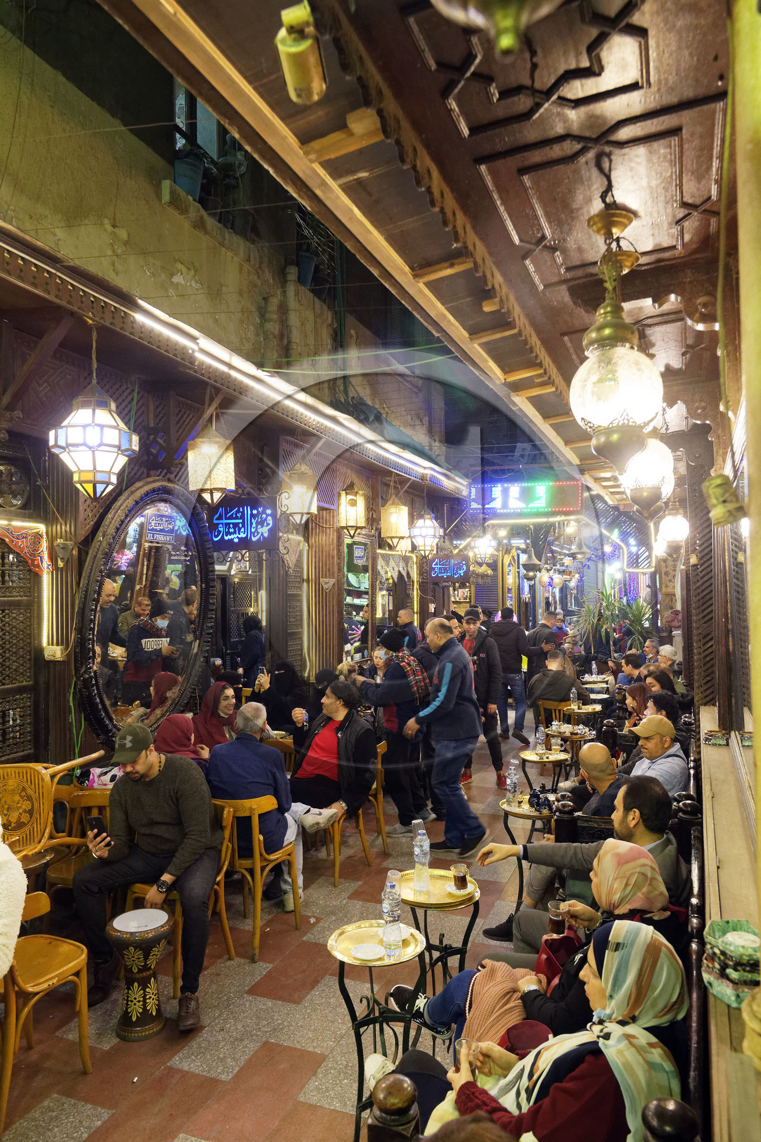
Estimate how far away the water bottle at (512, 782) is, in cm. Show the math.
Endpoints: (512, 764), (512, 806)
Physical size ≈ 23.6 cm
Size in the image = 806 − 764 = 42 px
Focal length ≈ 760 px
Depth = focal length × physical size ÷ size in the image = 760 × 23.6 ÷ 42 = 427.0 cm
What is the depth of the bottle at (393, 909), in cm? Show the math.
Endpoints: (390, 869), (393, 959)
Physical size ≈ 29.9 cm
Size in the image = √((393 − 390)² + (959 − 869)²) = 90 px
Depth = focal length × physical size ÷ size in the image = 760 × 29.9 ÷ 90 = 252.5 cm
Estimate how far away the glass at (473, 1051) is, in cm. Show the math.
Endpoints: (474, 1039), (474, 1075)
Physical size ≈ 9.7 cm
Size in the image = 1075 − 1039 = 36 px
Depth = focal length × physical size ÷ size in the image = 760 × 9.7 ÷ 36 = 204.8 cm
